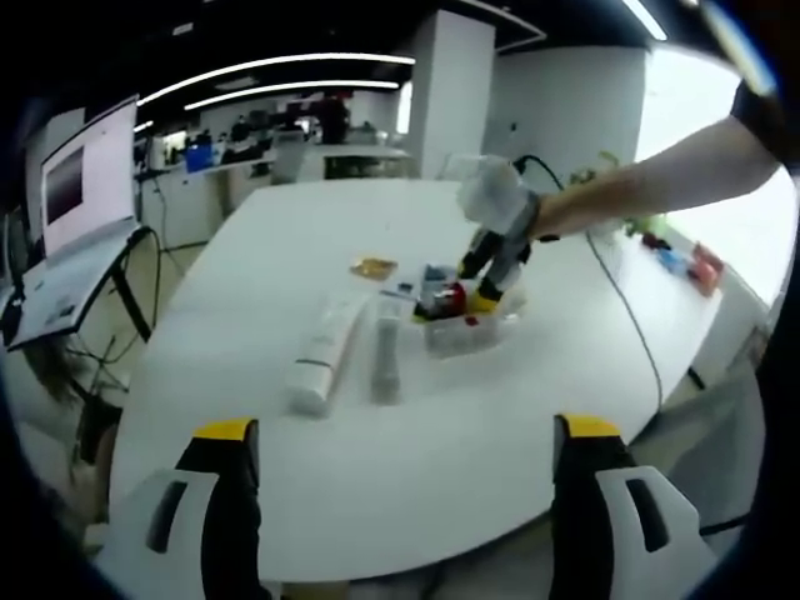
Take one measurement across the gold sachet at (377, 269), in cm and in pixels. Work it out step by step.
True size ~ 7.7 cm
Edges: (350, 269), (395, 269)
Size in pixels = 395 - 350 = 45 px
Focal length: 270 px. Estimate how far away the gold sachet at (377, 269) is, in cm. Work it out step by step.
Distance = focal length * true size / size in pixels = 270 * 7.7 / 45 = 46.2 cm
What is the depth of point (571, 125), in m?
2.021
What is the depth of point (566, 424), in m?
0.083
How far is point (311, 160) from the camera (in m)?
1.958
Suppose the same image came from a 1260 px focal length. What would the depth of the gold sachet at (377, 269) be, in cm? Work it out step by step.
Distance = focal length * true size / size in pixels = 1260 * 7.7 / 45 = 215.6 cm
